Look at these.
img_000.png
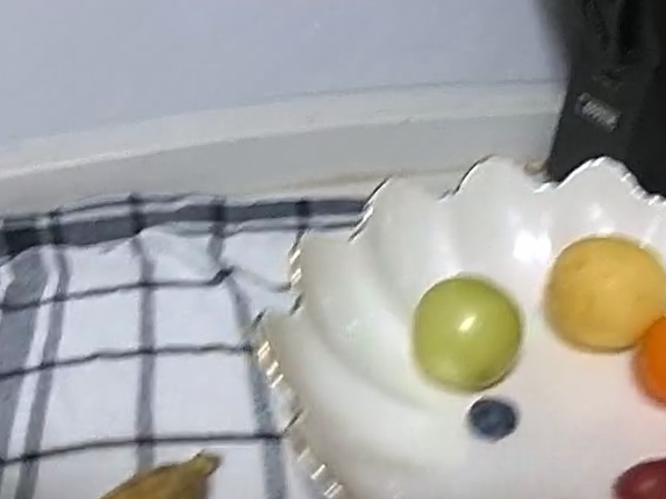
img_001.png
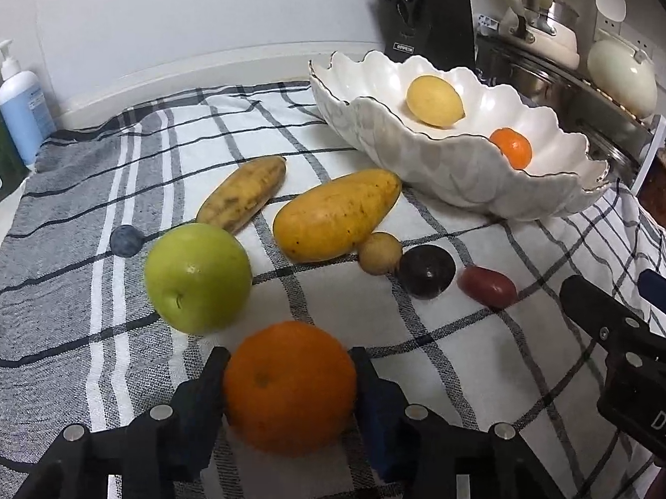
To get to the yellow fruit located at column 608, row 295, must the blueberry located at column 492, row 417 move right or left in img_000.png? right
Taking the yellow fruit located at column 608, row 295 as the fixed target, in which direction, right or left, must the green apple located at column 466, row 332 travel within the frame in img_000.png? right
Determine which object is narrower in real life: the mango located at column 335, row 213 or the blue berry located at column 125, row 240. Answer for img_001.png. the blue berry
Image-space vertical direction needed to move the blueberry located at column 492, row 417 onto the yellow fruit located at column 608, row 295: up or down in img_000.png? up
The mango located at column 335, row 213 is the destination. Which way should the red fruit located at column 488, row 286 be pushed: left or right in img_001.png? left
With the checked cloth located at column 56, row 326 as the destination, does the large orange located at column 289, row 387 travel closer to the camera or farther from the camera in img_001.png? farther
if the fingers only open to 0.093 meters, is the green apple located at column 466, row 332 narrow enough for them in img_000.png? yes
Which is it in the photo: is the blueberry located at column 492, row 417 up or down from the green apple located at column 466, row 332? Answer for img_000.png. down
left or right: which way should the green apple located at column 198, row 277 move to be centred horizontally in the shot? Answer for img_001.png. right
